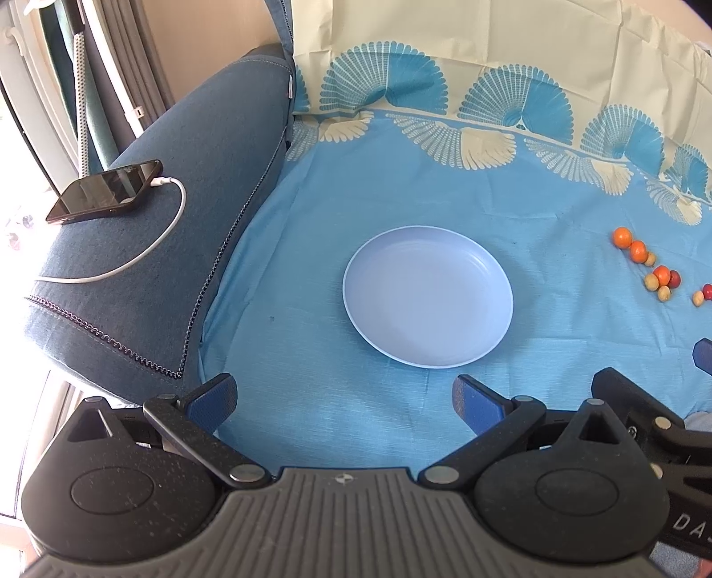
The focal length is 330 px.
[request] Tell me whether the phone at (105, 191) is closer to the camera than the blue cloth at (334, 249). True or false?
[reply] True.
